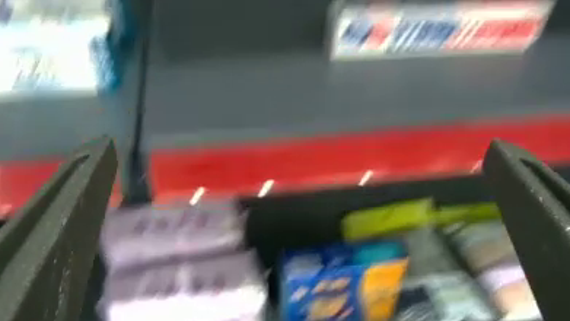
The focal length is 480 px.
The image puts pixel x=92, y=78 at a depth of 42 centimeters.
Pixel x=403, y=193 lies at roughly 87 centimeters from the camera.
The direct distance between pixel x=153, y=296 and pixel x=0, y=105 works out to 33 centimeters.
As far as I can tell, pixel x=0, y=105 is 41 centimeters from the camera.
In this image, the depth of pixel x=153, y=296 is roughly 63 centimeters.
